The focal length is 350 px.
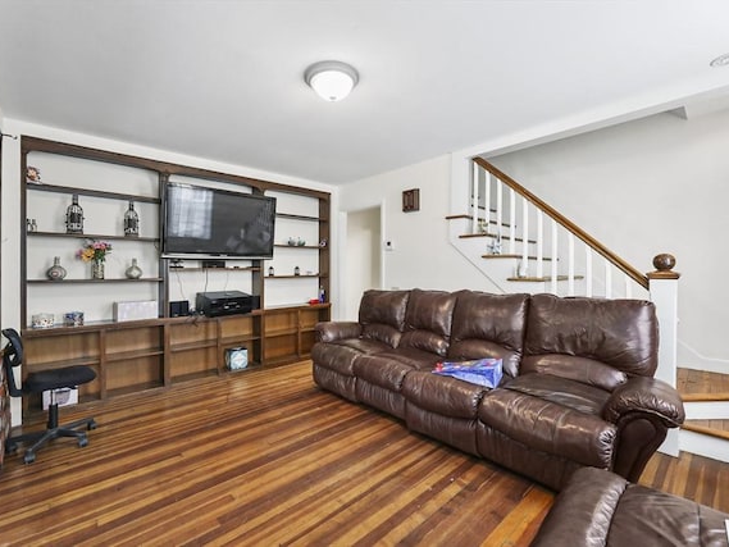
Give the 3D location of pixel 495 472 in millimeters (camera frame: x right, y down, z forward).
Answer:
(778, 1188, 2106)

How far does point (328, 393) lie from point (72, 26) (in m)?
3.11

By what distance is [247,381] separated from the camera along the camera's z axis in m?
3.76

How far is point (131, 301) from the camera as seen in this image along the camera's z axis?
344cm

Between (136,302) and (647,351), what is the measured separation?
4168 millimetres

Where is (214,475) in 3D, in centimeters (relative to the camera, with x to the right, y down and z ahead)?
(-87, 118, 203)

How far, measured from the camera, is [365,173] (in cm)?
461

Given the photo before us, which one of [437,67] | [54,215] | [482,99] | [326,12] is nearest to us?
[326,12]

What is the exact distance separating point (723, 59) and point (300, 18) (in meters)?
2.51

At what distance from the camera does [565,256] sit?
4.06 meters

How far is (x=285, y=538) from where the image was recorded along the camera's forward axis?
1.57 meters

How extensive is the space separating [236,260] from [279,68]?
2.63m

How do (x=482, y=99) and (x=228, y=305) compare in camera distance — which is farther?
(x=228, y=305)

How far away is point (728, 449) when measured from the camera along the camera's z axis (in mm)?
2183

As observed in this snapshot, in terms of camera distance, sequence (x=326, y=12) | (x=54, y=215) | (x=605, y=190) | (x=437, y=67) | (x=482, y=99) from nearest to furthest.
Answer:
(x=326, y=12)
(x=437, y=67)
(x=482, y=99)
(x=54, y=215)
(x=605, y=190)

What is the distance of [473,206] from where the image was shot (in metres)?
3.82

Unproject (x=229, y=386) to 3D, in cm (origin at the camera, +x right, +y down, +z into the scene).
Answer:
(-139, 116, 359)

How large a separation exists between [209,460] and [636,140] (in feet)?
15.5

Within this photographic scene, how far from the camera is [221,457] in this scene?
222 cm

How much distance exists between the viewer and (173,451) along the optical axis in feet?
7.53

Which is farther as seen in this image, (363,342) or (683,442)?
(363,342)

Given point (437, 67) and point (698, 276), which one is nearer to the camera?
point (437, 67)

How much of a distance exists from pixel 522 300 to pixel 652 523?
1792mm
